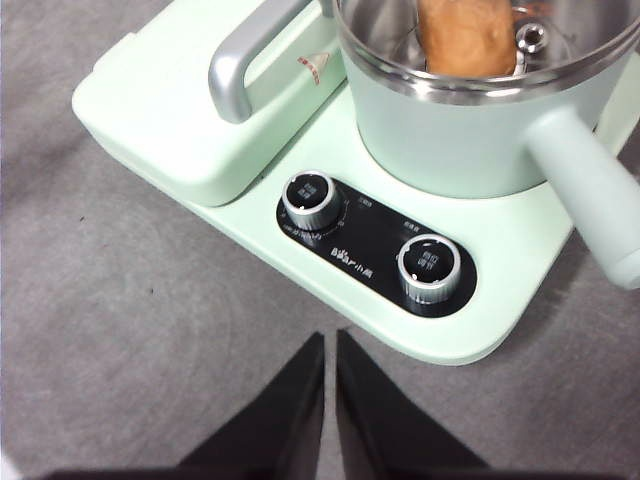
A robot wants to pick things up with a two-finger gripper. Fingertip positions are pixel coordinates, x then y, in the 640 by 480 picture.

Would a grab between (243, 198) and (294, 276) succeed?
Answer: No

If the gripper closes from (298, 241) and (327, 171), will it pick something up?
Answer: No

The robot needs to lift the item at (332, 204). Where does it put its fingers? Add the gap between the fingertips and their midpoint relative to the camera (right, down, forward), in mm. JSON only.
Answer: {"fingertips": [[275, 171], [353, 247]], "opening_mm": 82, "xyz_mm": [-10, -20, 288]}

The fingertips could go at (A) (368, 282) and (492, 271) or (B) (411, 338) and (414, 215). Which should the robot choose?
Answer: A

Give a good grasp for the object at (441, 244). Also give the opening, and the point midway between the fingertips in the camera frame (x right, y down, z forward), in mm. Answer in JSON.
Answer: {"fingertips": [[380, 271], [479, 276]], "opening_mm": 54, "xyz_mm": [56, 20, 252]}

